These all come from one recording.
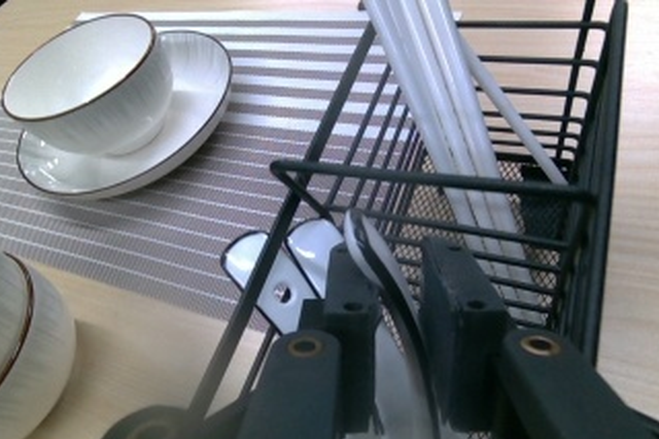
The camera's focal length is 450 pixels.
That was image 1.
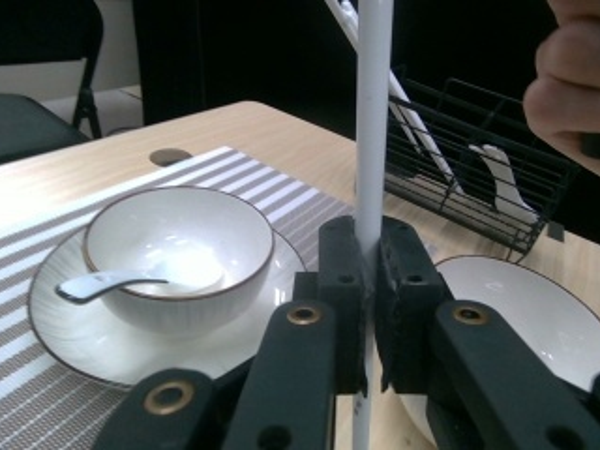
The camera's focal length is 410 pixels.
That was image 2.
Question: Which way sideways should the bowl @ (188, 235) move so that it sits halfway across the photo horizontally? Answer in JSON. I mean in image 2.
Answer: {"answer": "right"}

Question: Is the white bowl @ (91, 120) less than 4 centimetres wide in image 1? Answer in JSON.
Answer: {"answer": false}

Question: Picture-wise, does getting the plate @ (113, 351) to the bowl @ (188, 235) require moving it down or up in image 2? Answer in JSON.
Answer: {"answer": "up"}

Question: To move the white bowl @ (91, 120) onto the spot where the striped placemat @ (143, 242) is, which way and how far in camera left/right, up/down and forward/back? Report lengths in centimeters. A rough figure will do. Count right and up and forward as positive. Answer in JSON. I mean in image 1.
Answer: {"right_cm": 2, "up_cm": -8, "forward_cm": 2}

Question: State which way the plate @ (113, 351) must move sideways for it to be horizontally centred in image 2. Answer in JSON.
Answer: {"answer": "right"}

